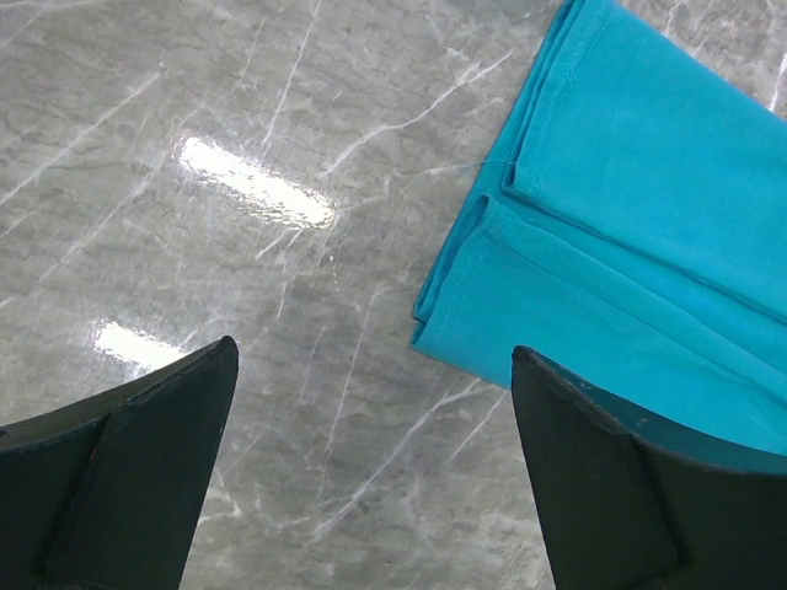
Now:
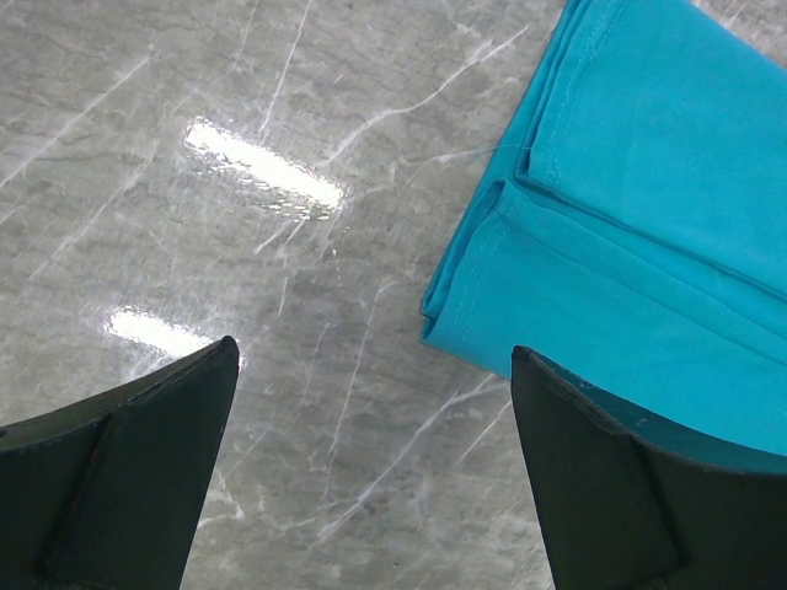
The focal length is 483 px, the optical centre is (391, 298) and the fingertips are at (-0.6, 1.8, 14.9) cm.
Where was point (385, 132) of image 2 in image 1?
[380, 146]
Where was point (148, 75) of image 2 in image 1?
[157, 90]
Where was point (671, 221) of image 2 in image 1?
[647, 233]
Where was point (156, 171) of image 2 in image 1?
[163, 180]
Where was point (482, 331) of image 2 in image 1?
[468, 337]
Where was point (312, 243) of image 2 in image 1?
[311, 250]
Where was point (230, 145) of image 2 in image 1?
[234, 156]
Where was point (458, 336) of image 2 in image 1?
[445, 341]
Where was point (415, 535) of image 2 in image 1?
[407, 533]
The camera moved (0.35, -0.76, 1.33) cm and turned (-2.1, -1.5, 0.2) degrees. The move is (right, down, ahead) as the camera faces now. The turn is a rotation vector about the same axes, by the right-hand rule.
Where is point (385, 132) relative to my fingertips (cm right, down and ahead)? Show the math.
In image 1: (380, 146)
Lens distortion: small
Without the rotation = (380, 146) rotated by (2.1, 1.5, -0.2) degrees = (392, 126)
Shift in x = 392 - 385 = 7 px, too small to triangulate
Estimated depth ~ 24.7 cm
Right of the camera = (x - centre x) * depth / focal length = (385 - 391) * 24.7 / 483 = -0.3 cm
Down from the camera = (y - centre y) * depth / focal length = (132 - 298) * 24.7 / 483 = -8.5 cm
From the fingertips = (right, down, depth) - fingertips = (-0.3, -8.5, 24.7) - (-0.6, 1.8, 14.9) = (0.3, -10.3, 9.8) cm
If I closed now, would that point be between the fingertips? no
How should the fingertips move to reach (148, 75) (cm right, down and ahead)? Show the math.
In image 1: (157, 90)
Lens distortion: small
Without the rotation = (157, 90) rotated by (2.1, 1.5, -0.2) degrees = (168, 72)
Shift in x = 168 - 148 = 20 px
Pixels from centre = 168 - 391 = -223 px
Depth = (focal length * move right - pixels from centre * move ahead) / shift = (483 * 0.35 - (-223) * 1.33) / 20 = (169.05 - (-296.59)) / 20 = 465.64 / 20 = 23.3 cm
Right of the camera ~ -11.9 cm
Down from the camera ~ -10.9 cm
From the fingertips = (right, down, depth) - fingertips = (-11.9, -10.9, 23.3) - (-0.6, 1.8, 14.9) = (-11.3, -12.7, 8.4) cm
If I closed now, would that point be between the fingertips? no
